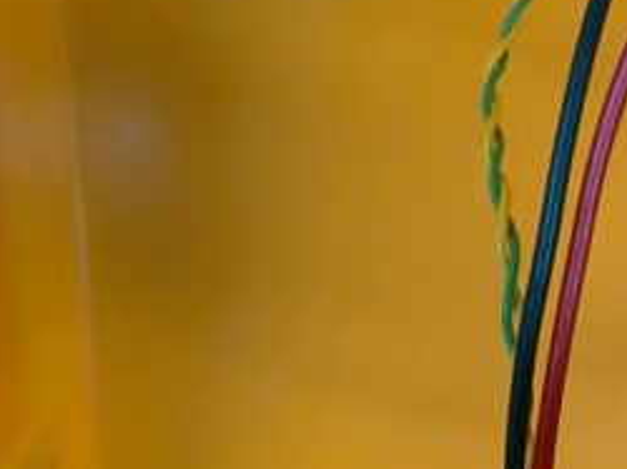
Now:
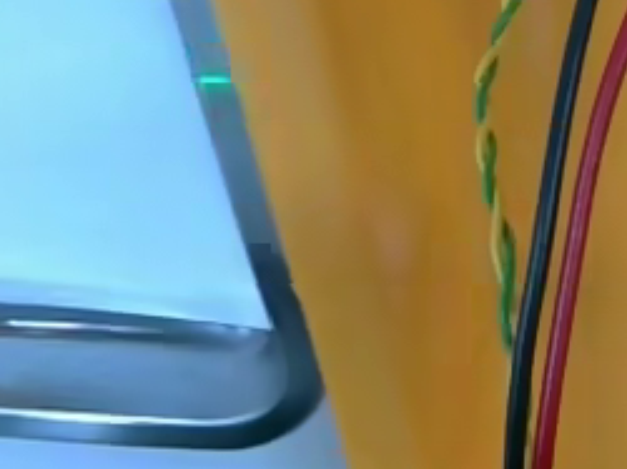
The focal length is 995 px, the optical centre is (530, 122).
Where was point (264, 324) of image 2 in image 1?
out of view
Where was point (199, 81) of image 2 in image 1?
out of view
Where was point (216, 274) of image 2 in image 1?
out of view
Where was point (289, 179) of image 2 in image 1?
out of view
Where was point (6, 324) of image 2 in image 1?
out of view
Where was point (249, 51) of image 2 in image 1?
out of view
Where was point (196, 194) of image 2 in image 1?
out of view
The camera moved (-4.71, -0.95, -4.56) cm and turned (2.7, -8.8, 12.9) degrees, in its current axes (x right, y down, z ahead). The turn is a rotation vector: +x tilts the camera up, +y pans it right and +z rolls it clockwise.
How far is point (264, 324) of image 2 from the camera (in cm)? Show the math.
Same point in image 1: out of view, so can't triangulate
Depth ≈ 26.8 cm
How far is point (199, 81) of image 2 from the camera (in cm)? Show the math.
Same point in image 1: out of view, so can't triangulate
Depth ≈ 20.3 cm
